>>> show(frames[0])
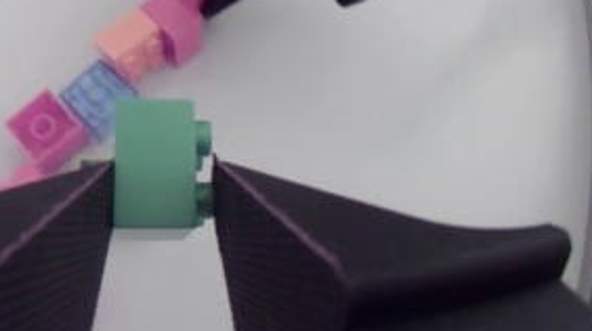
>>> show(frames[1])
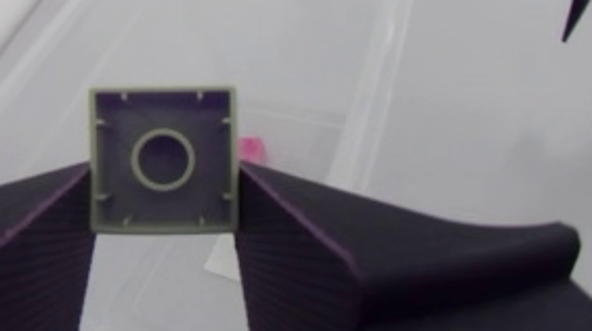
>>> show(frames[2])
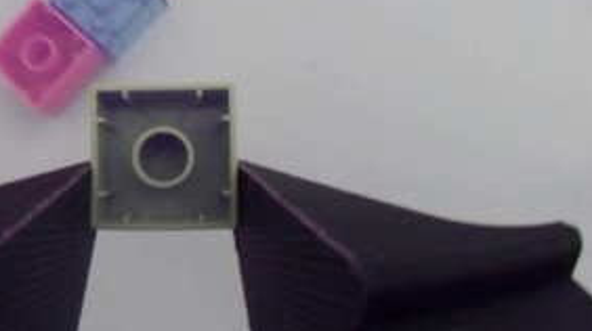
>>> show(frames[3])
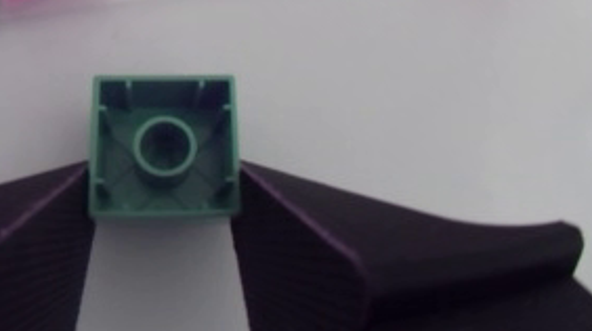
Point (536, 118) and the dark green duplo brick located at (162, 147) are 0.129 m apart.
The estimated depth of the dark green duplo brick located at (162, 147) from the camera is 0.101 m.
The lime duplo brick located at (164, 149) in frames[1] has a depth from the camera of 0.100 m.
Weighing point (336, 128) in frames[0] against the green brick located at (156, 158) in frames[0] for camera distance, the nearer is the green brick located at (156, 158) in frames[0].
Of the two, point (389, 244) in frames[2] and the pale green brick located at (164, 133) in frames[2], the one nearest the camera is point (389, 244) in frames[2].
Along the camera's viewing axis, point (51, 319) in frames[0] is 0.064 m out.
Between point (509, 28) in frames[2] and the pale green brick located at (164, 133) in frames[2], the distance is 0.162 m.
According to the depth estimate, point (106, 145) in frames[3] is 0.098 m from the camera.
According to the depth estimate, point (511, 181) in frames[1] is 0.339 m from the camera.
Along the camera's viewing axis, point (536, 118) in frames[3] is 0.157 m out.
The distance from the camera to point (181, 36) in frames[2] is 0.172 m.
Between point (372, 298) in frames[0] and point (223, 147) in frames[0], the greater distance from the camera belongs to point (223, 147) in frames[0].
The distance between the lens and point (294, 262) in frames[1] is 0.070 m.
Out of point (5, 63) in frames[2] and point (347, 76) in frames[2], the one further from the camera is point (347, 76) in frames[2].
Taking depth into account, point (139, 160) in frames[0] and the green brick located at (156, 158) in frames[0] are 0.004 m apart.
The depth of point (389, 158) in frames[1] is 0.367 m.
